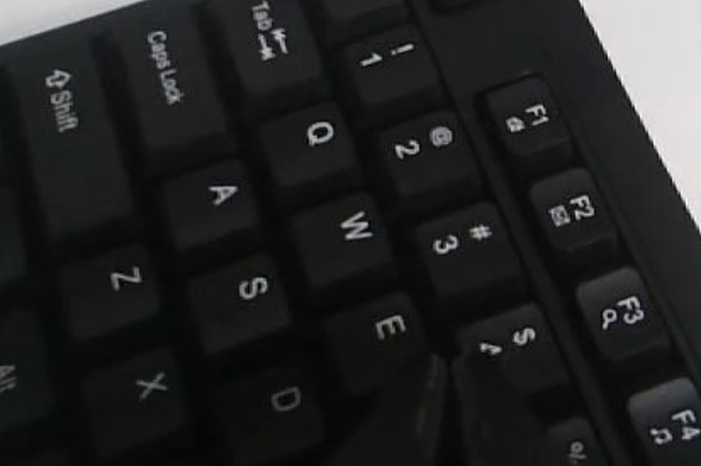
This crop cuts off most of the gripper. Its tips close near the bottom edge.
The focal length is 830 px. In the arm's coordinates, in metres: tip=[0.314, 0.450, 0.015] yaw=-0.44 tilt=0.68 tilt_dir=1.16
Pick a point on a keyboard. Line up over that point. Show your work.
Keyboard: pixel (194, 210)
Where the gripper would land: (446, 463)
Error right in the image ≈ -0.045 m
Error up in the image ≈ 0.042 m
Image right, in the arm's axes = (cos(yaw), sin(yaw)) = (cos(-0.44), sin(-0.44)) = (0.905, -0.426)
Image up, in the arm's axes = (-sin(yaw), cos(yaw)) = (0.426, 0.905)
Move = error right * image right + error up * image up = -0.045 * (0.905, -0.426) + 0.042 * (0.426, 0.905) = (-0.023, 0.057) m
Target = tip + move = (0.314, 0.450) + (-0.023, 0.057) = (0.291, 0.507) m
Length of the move = sqrt((-0.023)^2 + 0.057^2) = 0.061 m
Lined up to begin with (within 0.02 m)? 0.061 >= 0.02, so no
